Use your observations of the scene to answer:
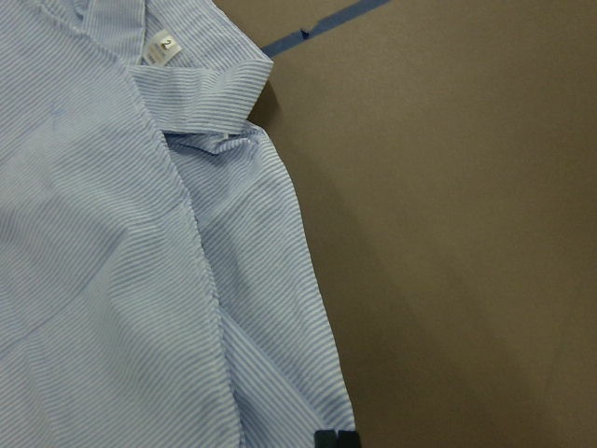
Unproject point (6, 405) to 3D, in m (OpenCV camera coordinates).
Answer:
(-0.170, 0.106, 0.249)

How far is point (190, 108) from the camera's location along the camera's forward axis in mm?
281

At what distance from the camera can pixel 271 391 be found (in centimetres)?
20.2

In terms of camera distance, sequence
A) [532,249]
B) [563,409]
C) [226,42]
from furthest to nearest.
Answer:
[226,42], [532,249], [563,409]

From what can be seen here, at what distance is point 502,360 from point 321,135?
0.504 feet

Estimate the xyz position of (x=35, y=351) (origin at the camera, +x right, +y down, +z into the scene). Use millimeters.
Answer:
(-158, 77, 257)

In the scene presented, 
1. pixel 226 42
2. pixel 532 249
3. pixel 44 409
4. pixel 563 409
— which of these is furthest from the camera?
pixel 226 42

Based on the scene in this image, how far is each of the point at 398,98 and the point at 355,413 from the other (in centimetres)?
17.5

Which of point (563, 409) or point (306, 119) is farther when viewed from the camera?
point (306, 119)

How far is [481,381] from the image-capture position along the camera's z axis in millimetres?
204

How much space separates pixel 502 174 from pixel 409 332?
9.8cm

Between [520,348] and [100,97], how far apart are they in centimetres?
29.3

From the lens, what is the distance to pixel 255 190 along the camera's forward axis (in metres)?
0.253

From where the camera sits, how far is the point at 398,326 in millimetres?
219

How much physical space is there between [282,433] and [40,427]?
0.145m

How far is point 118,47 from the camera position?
0.306 metres

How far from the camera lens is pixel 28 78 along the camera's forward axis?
0.311 m

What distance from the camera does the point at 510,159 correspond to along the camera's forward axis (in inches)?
9.14

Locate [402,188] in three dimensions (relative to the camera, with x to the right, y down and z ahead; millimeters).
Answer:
(57, -19, 239)

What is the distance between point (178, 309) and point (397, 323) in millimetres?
114

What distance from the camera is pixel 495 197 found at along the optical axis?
0.228 meters

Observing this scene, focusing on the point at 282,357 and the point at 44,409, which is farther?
the point at 44,409

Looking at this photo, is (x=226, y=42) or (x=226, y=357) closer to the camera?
(x=226, y=357)
